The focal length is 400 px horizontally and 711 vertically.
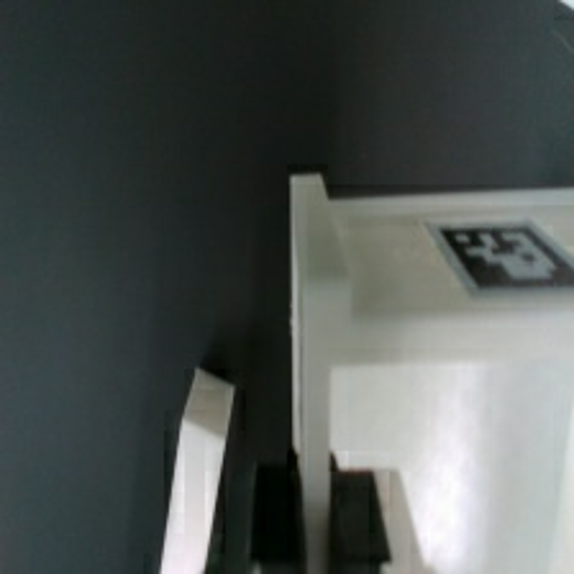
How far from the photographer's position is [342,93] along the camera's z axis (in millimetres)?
186

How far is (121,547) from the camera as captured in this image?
0.234 metres

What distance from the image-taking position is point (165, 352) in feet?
0.694

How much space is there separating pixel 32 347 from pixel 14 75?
7.7 cm

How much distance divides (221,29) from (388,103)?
7.8cm

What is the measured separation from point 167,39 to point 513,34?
155mm

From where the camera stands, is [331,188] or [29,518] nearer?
[331,188]

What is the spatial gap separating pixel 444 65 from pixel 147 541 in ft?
0.693

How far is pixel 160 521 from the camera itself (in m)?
0.230

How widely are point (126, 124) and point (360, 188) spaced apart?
0.366 feet

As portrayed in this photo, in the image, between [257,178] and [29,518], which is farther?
[29,518]

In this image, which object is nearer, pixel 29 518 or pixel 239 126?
pixel 239 126

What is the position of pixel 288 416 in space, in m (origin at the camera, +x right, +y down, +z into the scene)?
(-0.001, 0.040, 0.217)

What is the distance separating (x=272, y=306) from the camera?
0.206 metres

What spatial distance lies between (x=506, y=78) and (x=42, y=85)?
0.699 feet

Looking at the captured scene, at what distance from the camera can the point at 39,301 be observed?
208 millimetres

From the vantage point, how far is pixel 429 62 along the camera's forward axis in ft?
0.601

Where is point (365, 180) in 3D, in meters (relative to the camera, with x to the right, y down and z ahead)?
(0.035, -0.027, 0.193)

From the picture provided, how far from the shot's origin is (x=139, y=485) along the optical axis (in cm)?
22.6

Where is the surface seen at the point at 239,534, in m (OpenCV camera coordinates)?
(-0.029, 0.081, 0.231)

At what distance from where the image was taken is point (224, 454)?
7.72 inches
